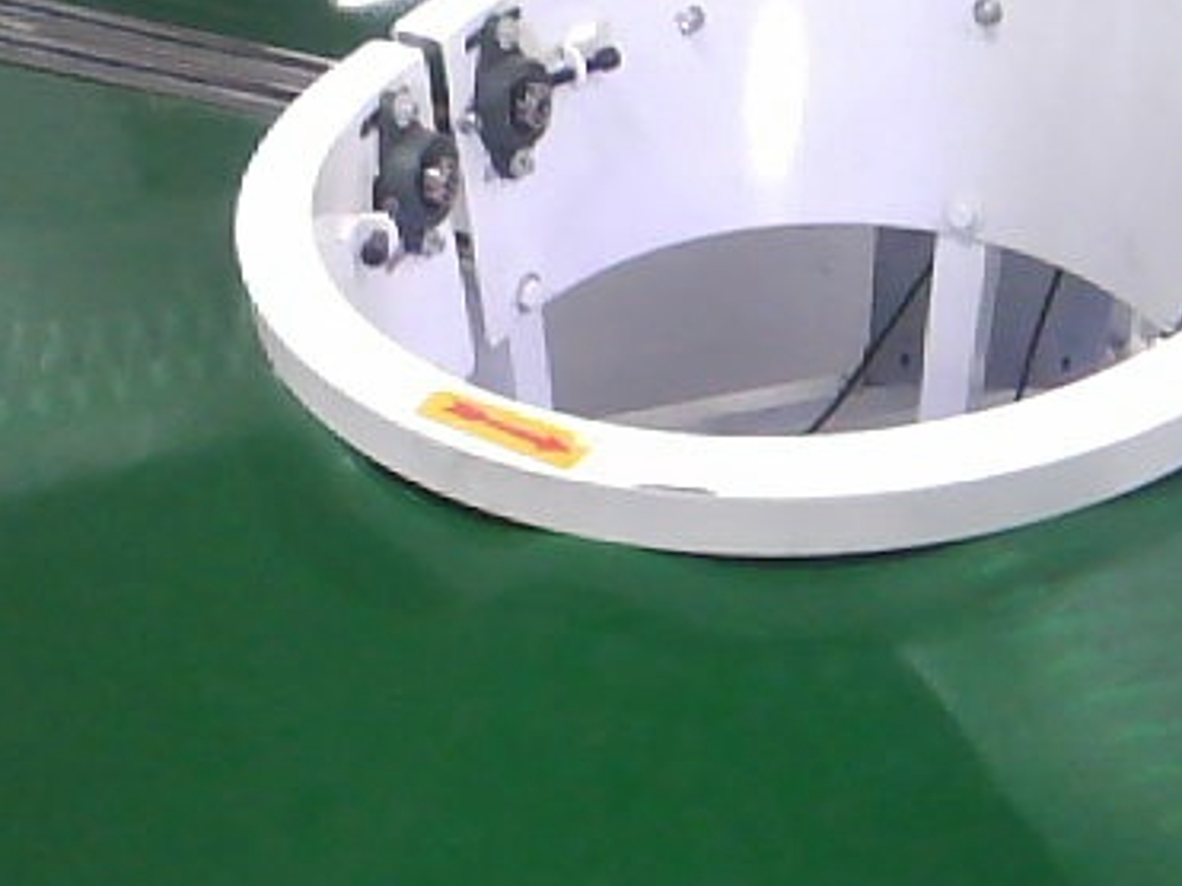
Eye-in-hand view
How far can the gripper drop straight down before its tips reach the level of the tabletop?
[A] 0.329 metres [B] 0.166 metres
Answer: A
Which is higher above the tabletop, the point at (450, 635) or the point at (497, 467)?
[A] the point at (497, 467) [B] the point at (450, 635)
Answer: A
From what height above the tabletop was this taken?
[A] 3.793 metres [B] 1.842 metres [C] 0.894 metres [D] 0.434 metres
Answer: D
